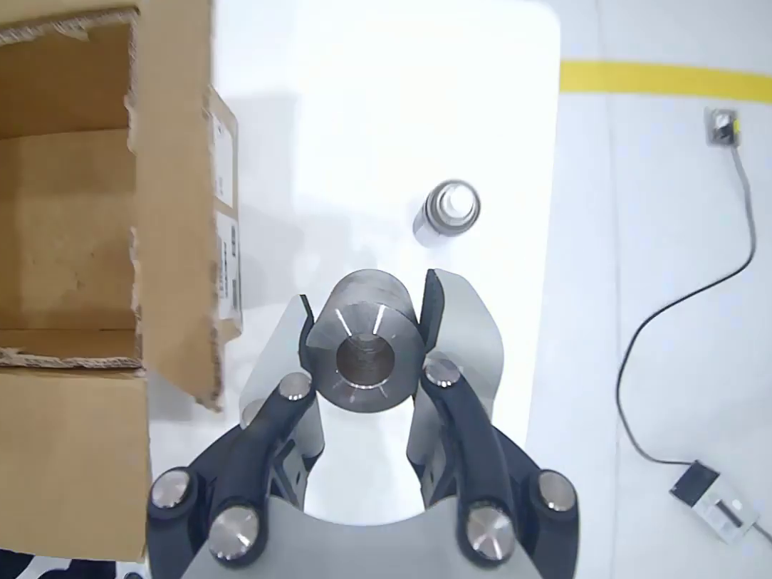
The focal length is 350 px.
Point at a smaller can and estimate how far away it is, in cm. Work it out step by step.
Location: (448, 211)
Opposite edges: (427, 195), (464, 232)
Span in pixels = √((464 − 427)² + (232 − 195)²) = 52 px
Real span ≈ 4.2 cm
Depth = focal length × real span / span in pixels = 350 × 4.2 / 52 = 28.3 cm
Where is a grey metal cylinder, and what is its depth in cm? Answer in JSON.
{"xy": [364, 362], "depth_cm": 10.9}
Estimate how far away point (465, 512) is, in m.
0.06
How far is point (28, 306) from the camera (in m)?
0.36
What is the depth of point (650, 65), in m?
0.99
